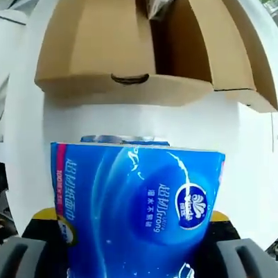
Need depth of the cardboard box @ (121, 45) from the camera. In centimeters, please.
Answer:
I'd say 18.6 cm.
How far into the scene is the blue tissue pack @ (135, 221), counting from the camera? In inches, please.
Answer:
2.3 in, roughly.
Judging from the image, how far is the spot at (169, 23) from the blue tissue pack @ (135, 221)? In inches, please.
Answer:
Best guess: 10.0 in.
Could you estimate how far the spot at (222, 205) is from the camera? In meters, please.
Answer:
Looks like 0.228 m.
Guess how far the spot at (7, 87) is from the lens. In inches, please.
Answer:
The depth is 6.1 in.
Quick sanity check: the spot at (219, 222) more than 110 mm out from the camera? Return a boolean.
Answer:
false
